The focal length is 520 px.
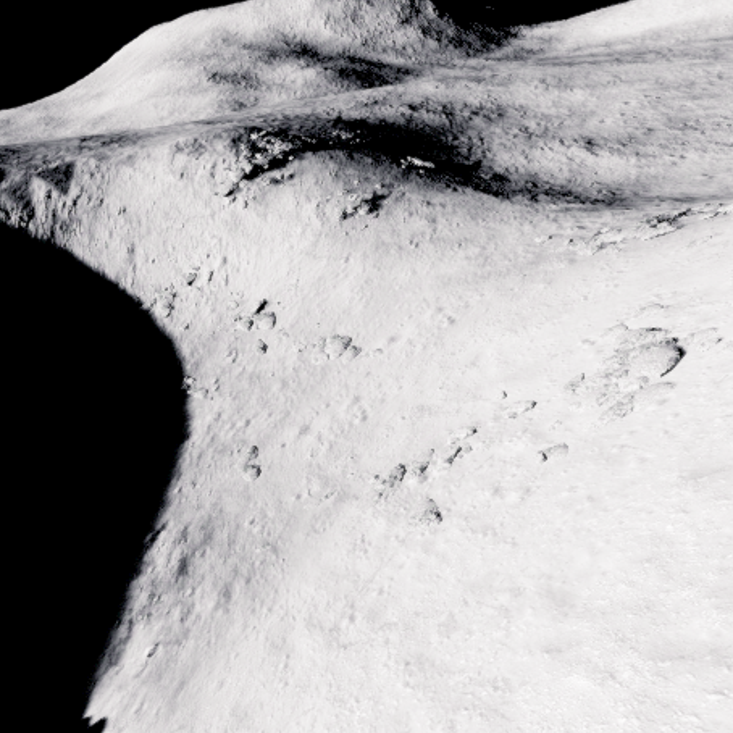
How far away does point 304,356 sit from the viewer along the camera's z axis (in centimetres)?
3556

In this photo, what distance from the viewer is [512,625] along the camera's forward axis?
9501 mm

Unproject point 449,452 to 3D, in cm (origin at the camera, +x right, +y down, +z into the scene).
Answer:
(295, 314, 1850)

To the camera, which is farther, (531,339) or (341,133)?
(341,133)

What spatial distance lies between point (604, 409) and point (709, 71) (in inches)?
3339

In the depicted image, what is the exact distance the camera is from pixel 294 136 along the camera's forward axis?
57.3 meters

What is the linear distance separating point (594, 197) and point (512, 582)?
41412 mm

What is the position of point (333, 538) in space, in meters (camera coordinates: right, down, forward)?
(-1.18, 6.10, 17.72)

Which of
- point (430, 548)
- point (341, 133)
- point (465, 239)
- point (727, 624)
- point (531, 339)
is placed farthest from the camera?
point (341, 133)

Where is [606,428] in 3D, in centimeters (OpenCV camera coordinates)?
(625, 167, 1384)

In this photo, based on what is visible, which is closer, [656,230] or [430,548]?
[430,548]

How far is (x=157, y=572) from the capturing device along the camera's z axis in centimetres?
2058

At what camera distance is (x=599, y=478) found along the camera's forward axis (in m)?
12.0

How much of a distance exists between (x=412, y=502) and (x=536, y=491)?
4.90 metres

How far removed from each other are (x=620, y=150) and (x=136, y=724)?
64.8 m

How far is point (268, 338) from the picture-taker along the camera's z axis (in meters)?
39.3

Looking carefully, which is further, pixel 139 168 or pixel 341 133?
pixel 341 133

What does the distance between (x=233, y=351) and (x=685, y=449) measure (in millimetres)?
33318

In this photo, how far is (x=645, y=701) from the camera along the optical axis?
646cm

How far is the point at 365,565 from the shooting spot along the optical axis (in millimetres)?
15301

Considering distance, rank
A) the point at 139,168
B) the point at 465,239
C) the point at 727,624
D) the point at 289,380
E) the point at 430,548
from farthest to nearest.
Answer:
the point at 139,168 > the point at 465,239 > the point at 289,380 > the point at 430,548 > the point at 727,624

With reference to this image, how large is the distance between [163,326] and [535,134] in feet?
171

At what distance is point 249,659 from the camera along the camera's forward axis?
1357cm
